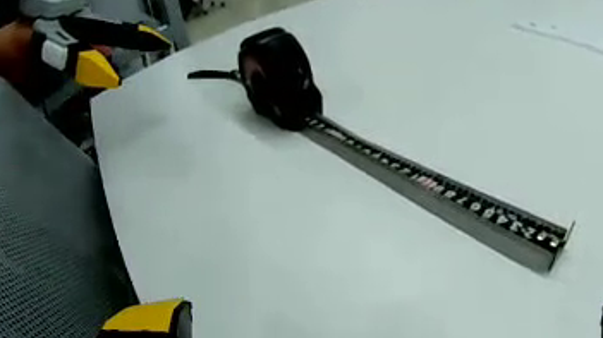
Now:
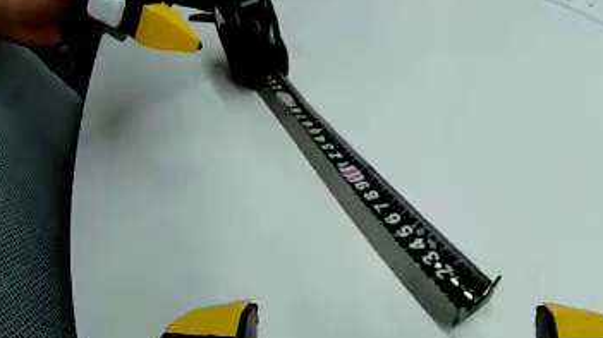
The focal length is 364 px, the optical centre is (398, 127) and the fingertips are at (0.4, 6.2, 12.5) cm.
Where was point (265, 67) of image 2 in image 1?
[303, 110]
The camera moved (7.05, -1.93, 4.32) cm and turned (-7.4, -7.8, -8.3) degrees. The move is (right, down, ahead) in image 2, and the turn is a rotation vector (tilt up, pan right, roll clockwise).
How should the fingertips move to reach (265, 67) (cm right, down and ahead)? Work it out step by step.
Match in image 1: (303, 110)
Lens distortion: small
Without the rotation = (303, 110) rotated by (7.4, 7.8, 8.3) degrees = (360, 54)
Disparity in x = 360 - 265 = 95 px
Pixels from centre = 360 - 398 = -38 px
Depth = (focal length × move right - pixels from centre × move ahead) / disparity = (364 × 7.05 - (-38) × 4.32) / 95 = (2566.2 - (-164.16)) / 95 = 2730.36 / 95 = 28.7 cm
Right of the camera ≈ -11.1 cm
Down from the camera ≈ -5.0 cm
Offset = (right, down, depth) - fingertips = (-11.1, -5.0, 28.7) - (0.4, 6.2, 12.5) = (-11.5, -11.2, 16.2) cm
If I closed now, would that point be between the fingertips? no
